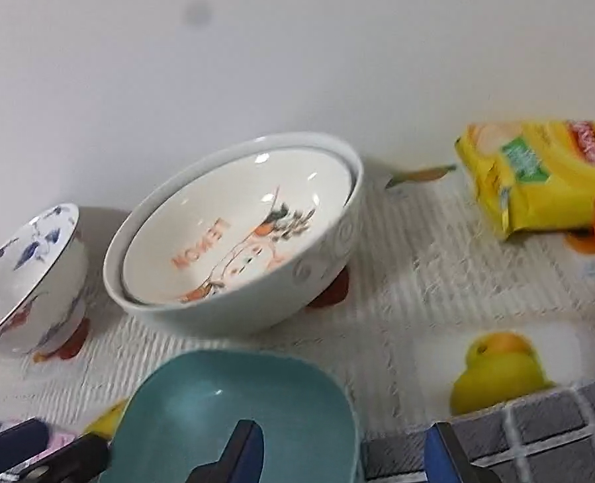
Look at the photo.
<question>Tell me which of the point at 496,346 and the point at 78,440 is more distant from the lens. Answer in a sentence.</question>
<answer>When the point at 496,346 and the point at 78,440 are compared by camera distance, the farther is the point at 496,346.</answer>
<question>distance camera the point at 363,127
[centimetres] Answer in a sentence.</question>
<answer>From where the picture was taken, the point at 363,127 is about 35.9cm away.</answer>
<question>Give the depth of the point at 386,164 relative to the camera. [centimetres] Answer in a sentence.</question>
<answer>The distance between the lens and the point at 386,164 is 37.7cm.</answer>
<question>For this image, determine the depth of the point at 246,358. [centimetres] Answer in a sentence.</question>
<answer>The camera is separated from the point at 246,358 by 21.3cm.</answer>
<question>Out of the point at 366,131 and the point at 422,445, which one is the farther away? Answer in a sentence.</question>
<answer>Given the point at 366,131 and the point at 422,445, the farther one from the lens is the point at 366,131.</answer>
<question>Measure how far the point at 366,131 and the point at 496,346 are from each other. [centimetres] Answer in a sentence.</question>
<answer>The point at 496,346 lies at a distance from the point at 366,131 of about 23.0cm.</answer>
